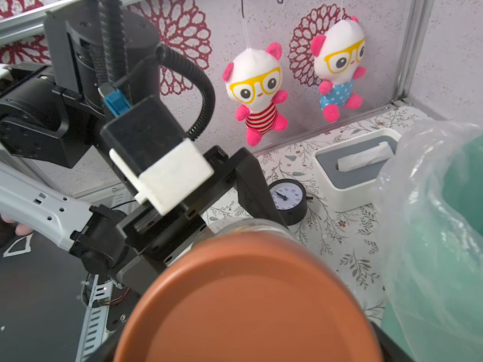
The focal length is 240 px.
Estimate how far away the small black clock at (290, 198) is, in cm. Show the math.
Real size: about 9.2 cm
Edges: (283, 179), (300, 222)
Size in pixels = sqrt((300 - 283)^2 + (222 - 179)^2) = 46 px
Distance from the camera = focal length * real size / size in pixels = 240 * 9.2 / 46 = 48.0 cm
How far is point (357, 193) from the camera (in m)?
0.45
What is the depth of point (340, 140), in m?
0.62
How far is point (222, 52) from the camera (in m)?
0.56
